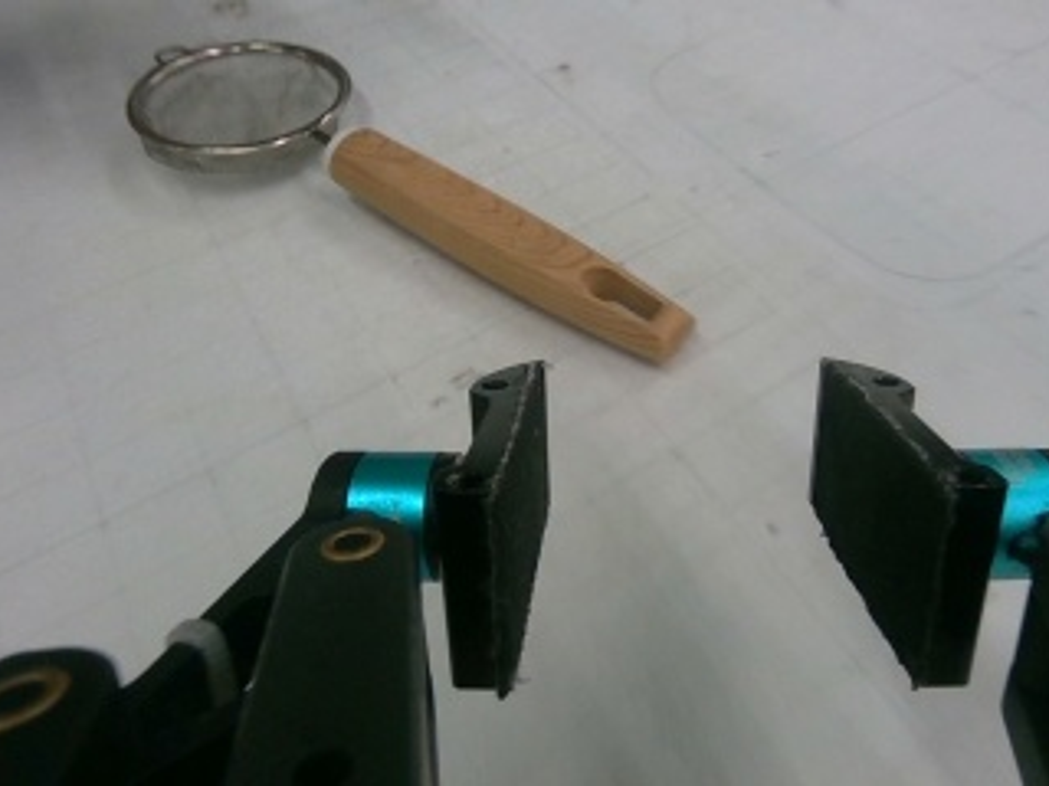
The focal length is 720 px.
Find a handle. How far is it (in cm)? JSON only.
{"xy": [490, 237], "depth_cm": 18.9}
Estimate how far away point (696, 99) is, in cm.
25.3
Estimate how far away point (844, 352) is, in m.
0.184
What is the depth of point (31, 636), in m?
0.147
